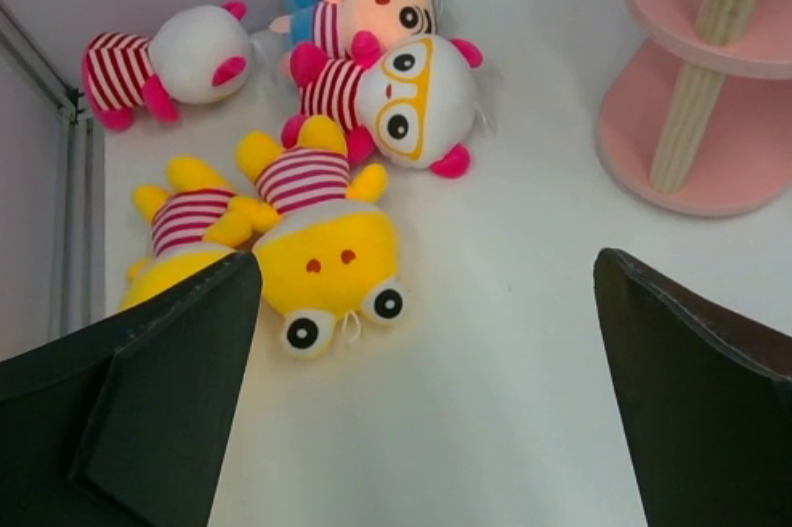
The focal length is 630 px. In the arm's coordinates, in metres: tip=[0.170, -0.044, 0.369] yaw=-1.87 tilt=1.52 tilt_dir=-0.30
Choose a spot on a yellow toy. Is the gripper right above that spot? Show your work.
Yellow toy: at (324, 250)
Going straight down, the gripper lands at: (493, 524)
Gap right in the image ≈ -0.113 m
Gap up in the image ≈ 0.177 m
Image right, in the arm's axes = (cos(yaw), sin(yaw)) = (cos(-1.87), sin(-1.87)) = (-0.295, -0.956)
Image up, in the arm's axes = (-sin(yaw), cos(yaw)) = (0.956, -0.295)
Move = gap right × image right + gap up × image up = -0.113 × (-0.295, -0.956) + 0.177 × (0.956, -0.295) = (0.203, 0.056) m
Goal = tip + move = (0.170, -0.044) + (0.203, 0.056) = (0.373, 0.012) m
Distance to move = √(0.203² + 0.056²) = 0.211 m
Lined up (within 0.02 m)? 0.211 ≥ 0.02, so no
